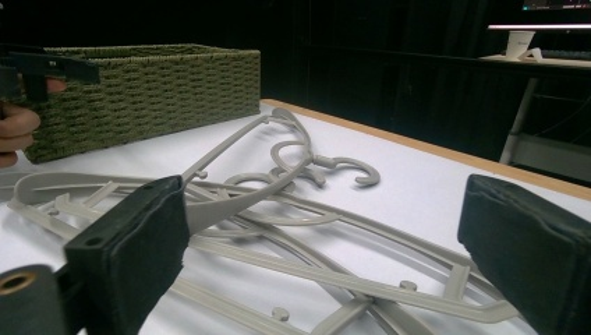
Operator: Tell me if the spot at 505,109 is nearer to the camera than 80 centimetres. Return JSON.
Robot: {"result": false}
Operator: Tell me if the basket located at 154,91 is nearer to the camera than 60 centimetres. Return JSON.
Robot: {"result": true}
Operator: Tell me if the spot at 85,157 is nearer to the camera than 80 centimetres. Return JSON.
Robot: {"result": true}
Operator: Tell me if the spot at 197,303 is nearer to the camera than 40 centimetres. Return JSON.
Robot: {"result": true}
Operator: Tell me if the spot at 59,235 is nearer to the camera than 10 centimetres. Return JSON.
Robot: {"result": false}
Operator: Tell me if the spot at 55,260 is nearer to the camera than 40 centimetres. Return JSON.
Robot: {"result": true}
